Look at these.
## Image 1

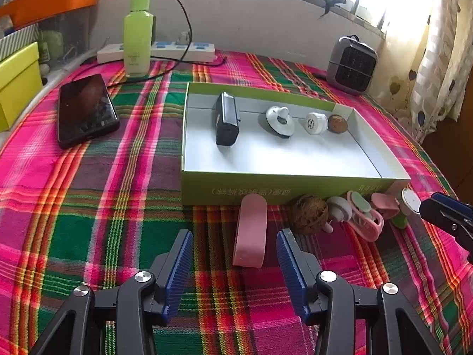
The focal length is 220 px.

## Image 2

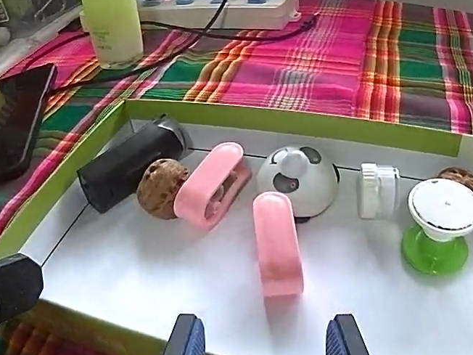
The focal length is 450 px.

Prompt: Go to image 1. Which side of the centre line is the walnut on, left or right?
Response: right

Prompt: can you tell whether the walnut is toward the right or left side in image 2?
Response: left

